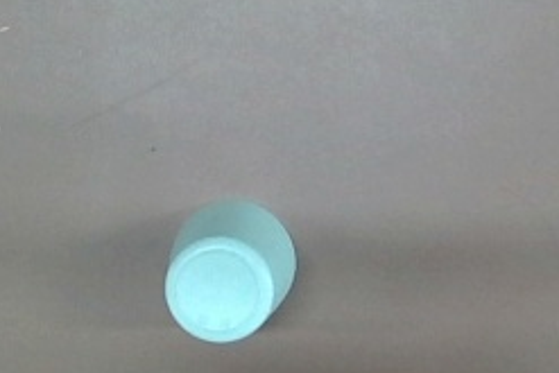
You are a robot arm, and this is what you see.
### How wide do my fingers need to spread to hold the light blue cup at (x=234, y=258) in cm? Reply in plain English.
My estimate is 6.5 centimeters.

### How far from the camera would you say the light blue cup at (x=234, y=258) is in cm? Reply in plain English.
Roughly 44.6 centimeters.

